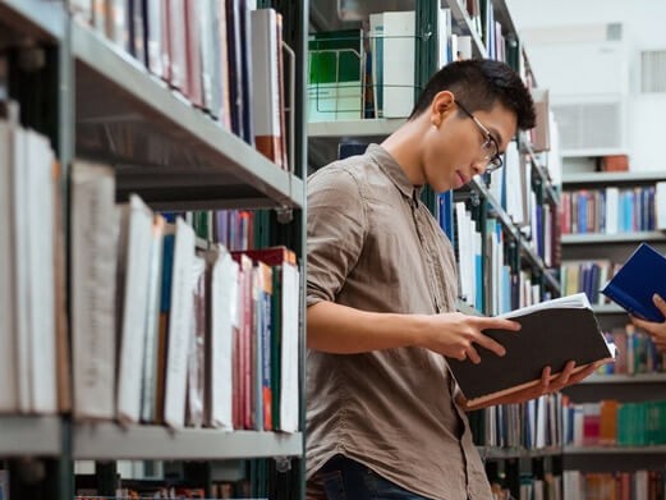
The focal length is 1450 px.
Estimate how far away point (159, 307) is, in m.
1.483
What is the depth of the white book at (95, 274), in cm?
131.2
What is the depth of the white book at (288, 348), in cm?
203.1
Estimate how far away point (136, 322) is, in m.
1.412
